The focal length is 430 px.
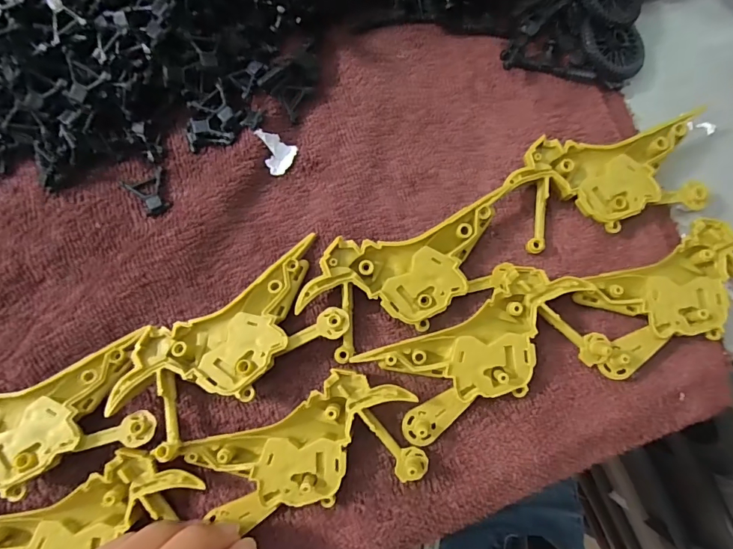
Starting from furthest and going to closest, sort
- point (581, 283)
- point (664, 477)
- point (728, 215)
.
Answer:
point (664, 477), point (728, 215), point (581, 283)

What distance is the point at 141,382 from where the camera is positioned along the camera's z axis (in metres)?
0.189

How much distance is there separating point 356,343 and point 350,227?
55 mm

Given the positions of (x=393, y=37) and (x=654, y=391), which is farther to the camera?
(x=393, y=37)

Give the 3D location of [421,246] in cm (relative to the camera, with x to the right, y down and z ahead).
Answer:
(2.6, -1.3, 19.3)

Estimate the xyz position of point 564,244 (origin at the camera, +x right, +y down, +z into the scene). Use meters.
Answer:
(0.097, -0.015, 0.200)

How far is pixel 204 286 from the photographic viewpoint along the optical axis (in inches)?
8.04

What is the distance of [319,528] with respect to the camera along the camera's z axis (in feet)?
0.615

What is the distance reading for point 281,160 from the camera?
21.1 centimetres

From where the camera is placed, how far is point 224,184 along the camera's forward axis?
202 mm

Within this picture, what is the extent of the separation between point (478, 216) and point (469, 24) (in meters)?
0.108

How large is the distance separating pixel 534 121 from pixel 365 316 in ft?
0.430

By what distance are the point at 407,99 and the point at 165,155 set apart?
0.121 m

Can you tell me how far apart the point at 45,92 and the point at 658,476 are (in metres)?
0.558

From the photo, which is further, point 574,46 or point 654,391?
point 574,46

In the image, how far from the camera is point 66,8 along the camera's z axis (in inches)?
7.48

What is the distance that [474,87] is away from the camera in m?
0.216

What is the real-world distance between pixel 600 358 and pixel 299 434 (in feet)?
0.450

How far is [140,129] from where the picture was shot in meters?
0.212

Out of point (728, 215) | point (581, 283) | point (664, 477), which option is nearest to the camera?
point (581, 283)

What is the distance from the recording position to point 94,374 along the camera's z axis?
0.629 feet

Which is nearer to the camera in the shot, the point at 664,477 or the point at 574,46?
the point at 574,46

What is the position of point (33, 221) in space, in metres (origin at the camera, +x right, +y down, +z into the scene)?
(-0.151, -0.025, 0.210)
